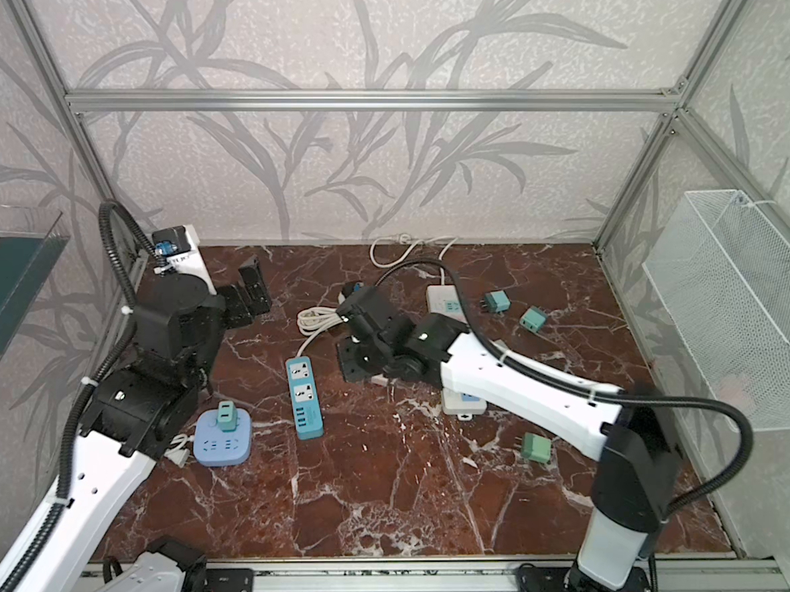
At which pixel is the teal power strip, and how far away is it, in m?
(309, 426), 0.911 m
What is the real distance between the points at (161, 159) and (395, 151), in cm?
52.1
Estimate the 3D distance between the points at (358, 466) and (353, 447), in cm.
3.4
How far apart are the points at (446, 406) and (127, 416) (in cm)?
62.9
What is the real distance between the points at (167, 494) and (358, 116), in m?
0.81
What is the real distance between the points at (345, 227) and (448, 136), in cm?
34.1
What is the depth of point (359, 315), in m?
0.64
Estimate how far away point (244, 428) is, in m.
0.91
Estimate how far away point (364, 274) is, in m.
1.20
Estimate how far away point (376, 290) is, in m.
0.63
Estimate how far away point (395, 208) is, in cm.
121.7
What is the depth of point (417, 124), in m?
1.04
